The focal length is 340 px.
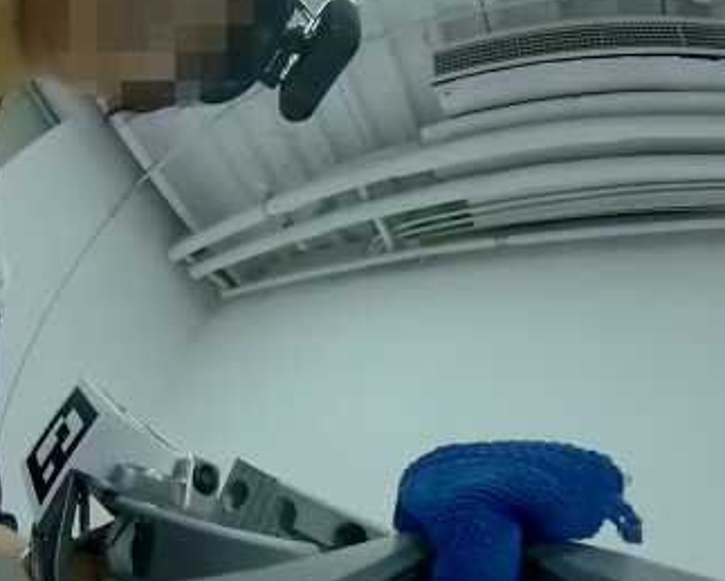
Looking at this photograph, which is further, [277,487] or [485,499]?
[277,487]

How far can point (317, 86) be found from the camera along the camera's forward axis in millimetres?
267

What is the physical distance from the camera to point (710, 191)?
98.2cm

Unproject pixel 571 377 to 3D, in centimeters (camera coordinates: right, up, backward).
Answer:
(65.3, -26.3, -90.9)

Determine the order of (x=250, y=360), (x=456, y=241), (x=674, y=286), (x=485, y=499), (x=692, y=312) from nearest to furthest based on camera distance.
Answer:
(x=485, y=499)
(x=692, y=312)
(x=674, y=286)
(x=456, y=241)
(x=250, y=360)

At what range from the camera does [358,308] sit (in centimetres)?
174.7

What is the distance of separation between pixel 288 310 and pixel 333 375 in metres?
0.69

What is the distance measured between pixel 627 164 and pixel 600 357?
79.7cm

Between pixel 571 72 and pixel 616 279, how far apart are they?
839 mm

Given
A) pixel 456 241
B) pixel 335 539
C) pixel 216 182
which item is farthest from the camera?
pixel 216 182

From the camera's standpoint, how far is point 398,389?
124.2 cm

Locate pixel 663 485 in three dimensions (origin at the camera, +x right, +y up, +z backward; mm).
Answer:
(735, -477, -525)

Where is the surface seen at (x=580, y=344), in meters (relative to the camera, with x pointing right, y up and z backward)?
(0.730, -0.161, -0.981)

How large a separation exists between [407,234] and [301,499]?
1.70 metres

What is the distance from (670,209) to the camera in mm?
1143

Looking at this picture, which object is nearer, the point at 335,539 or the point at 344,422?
the point at 335,539

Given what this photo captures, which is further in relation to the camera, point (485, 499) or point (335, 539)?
point (335, 539)

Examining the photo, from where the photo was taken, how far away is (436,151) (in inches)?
54.07

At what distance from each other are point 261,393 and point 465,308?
104.3 centimetres

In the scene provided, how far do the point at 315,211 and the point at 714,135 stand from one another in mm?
1865

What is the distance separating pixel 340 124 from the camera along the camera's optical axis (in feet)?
5.95

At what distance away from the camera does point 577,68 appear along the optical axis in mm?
1049

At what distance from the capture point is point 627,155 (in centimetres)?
108.2
